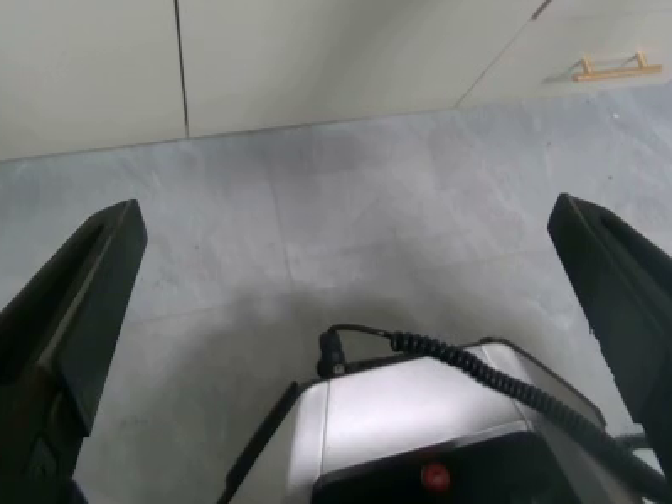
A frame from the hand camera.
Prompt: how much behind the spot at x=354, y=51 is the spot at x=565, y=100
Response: 42.6 cm

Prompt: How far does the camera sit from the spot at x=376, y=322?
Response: 85.6 cm

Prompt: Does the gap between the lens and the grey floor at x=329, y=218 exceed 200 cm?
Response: No

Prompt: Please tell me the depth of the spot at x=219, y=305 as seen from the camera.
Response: 80.6 cm

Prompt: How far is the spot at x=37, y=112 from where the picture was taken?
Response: 57.8 cm

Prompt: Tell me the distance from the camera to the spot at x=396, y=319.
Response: 86.2 cm

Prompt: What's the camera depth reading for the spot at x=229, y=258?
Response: 83.0 cm

